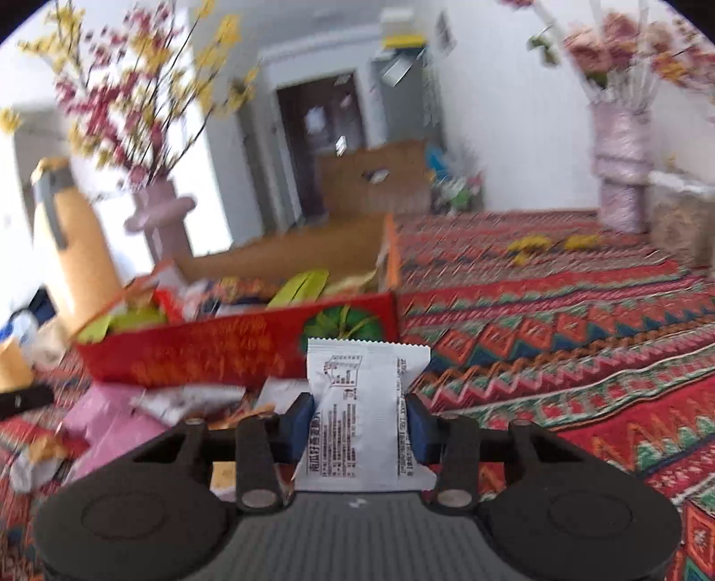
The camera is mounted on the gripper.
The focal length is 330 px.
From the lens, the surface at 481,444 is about 0.09m away.
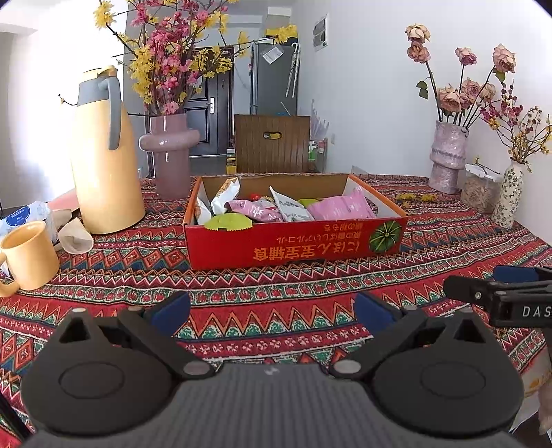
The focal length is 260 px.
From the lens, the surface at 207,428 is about 0.04m away.
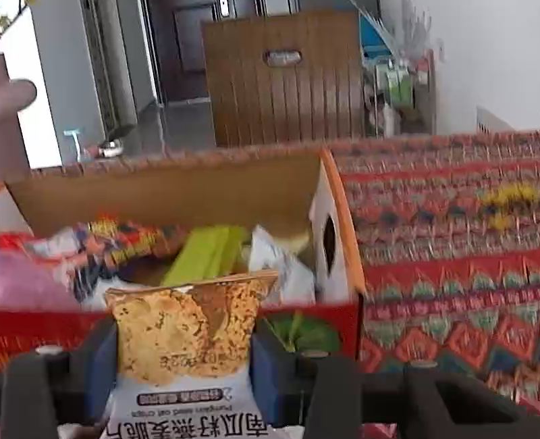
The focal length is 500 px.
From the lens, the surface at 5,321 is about 0.25m away.
